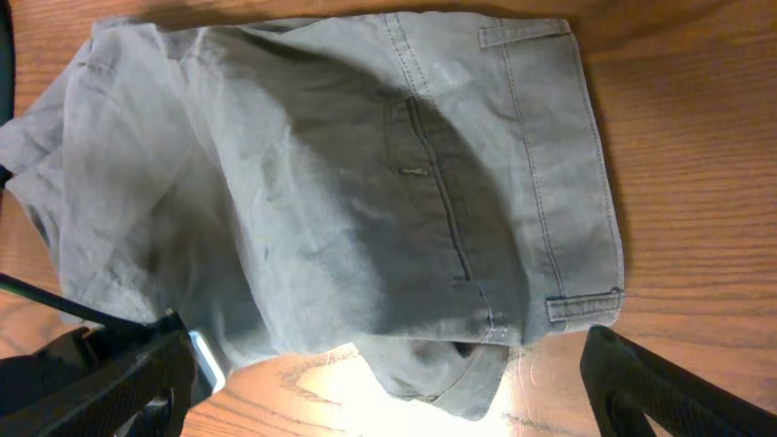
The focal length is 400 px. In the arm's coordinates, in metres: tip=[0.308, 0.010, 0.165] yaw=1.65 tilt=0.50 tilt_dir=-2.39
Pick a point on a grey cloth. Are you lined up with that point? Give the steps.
Grey cloth: at (317, 181)
Going straight down, the gripper lands at: (473, 258)
Gap right in the picture ≈ -0.066 m
Gap up in the picture ≈ 0.048 m
Picture right, in the arm's axes = (cos(yaw), sin(yaw)) = (cos(1.65), sin(1.65)) = (-0.079, 0.997)
Picture up, in the arm's axes = (-sin(yaw), cos(yaw)) = (-0.997, -0.079)
Move = gap right × picture right + gap up × picture up = -0.066 × (-0.079, 0.997) + 0.048 × (-0.997, -0.079) = (-0.043, -0.070) m
New position = tip + move = (0.308, 0.010) + (-0.043, -0.070) = (0.265, -0.060) m
Distance to move = √((-0.043)² + (-0.070)²) = 0.082 m
Lined up (within 0.02 m)? 0.082 ≥ 0.02, so no
